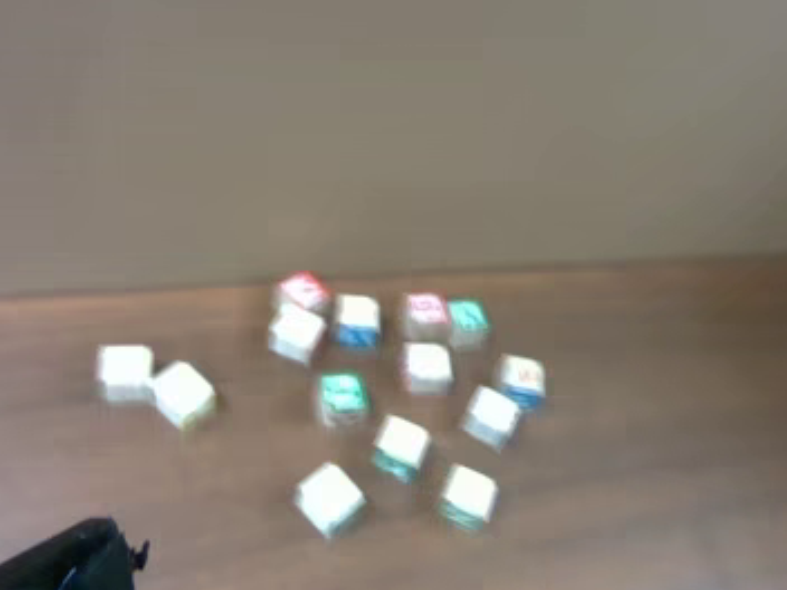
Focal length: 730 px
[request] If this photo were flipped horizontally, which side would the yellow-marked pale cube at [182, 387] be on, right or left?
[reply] right
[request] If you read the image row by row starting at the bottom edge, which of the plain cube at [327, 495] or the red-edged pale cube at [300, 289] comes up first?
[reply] the plain cube
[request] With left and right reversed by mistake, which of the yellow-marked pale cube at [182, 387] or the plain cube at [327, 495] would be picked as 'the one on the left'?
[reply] the plain cube
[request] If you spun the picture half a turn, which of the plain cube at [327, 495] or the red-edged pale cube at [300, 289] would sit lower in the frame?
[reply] the red-edged pale cube
